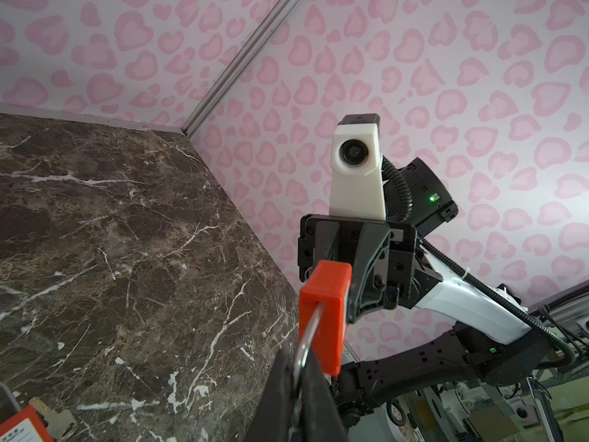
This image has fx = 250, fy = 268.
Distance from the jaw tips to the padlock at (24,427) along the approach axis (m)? 0.068 m.
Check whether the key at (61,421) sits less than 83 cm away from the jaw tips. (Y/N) Y.
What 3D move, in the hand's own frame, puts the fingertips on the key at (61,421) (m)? 0.247 m left, then 0.211 m down, then 0.088 m forward.
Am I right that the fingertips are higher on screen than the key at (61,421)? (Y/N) Y.
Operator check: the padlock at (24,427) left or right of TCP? Left.
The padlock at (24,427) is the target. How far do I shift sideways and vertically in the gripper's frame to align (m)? 0.253 m left, then 0.181 m down.
